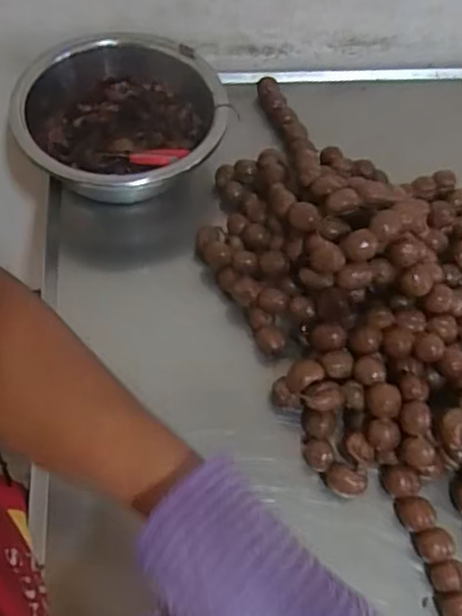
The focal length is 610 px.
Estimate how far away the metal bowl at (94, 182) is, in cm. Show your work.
Endpoints: (7, 117), (229, 117)
Actual span ≈ 31.2 cm
Apparent span = 229 - 7 = 222 px
Depth = focal length * actual span / apparent span = 610 * 31.2 / 222 = 85.7 cm
